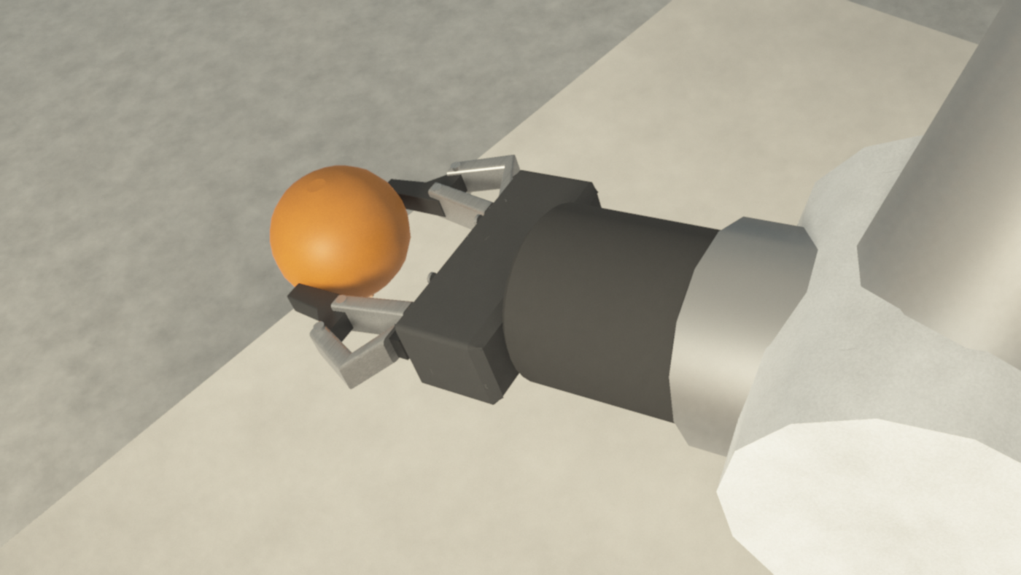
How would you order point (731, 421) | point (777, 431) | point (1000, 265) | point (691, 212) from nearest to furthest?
point (1000, 265) < point (777, 431) < point (731, 421) < point (691, 212)

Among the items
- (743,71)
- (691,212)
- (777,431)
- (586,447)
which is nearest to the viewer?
(777,431)

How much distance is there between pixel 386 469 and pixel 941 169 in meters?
0.521

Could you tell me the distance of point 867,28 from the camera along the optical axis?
3.339ft

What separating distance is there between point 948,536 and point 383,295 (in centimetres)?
59.5

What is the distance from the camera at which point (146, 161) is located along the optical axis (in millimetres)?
2494

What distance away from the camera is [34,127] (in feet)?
8.638

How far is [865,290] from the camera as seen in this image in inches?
13.32

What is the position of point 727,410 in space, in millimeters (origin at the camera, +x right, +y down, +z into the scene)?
(68, 39, 372)

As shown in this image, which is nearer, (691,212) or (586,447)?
(586,447)

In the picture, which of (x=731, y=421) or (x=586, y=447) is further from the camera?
(x=586, y=447)

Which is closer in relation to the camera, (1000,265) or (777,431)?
(1000,265)

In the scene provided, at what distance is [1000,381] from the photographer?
0.308 meters

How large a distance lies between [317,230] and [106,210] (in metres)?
2.068

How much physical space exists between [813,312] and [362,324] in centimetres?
19.3

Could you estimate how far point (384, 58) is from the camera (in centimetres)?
263.3

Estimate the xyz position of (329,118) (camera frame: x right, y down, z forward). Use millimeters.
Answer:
(-385, -359, 2510)

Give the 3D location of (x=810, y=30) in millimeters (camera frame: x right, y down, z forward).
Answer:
(261, -224, 1027)

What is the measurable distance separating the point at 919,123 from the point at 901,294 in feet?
2.139

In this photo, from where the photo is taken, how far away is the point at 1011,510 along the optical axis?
31.0 centimetres

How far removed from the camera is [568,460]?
757 mm

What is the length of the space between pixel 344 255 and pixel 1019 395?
0.871 feet

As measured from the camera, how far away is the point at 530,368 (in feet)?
1.403
